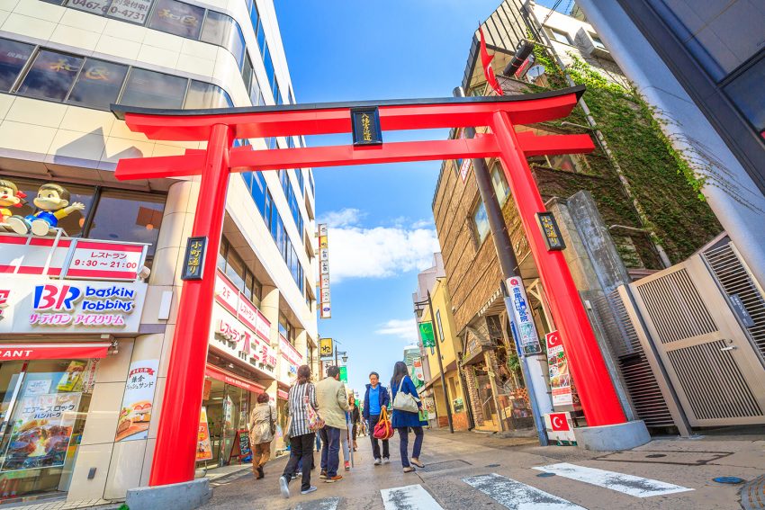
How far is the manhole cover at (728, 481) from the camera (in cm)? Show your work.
Edges: (712, 478), (744, 481)
Actual size ~ 22.9 cm
Apparent size = sqrt((744 - 712)**2 + (481 - 478)**2) = 32 px
Focal length ~ 340 px
Distance from the camera = focal length * actual size / apparent size = 340 * 22.9 / 32 = 243.3 cm
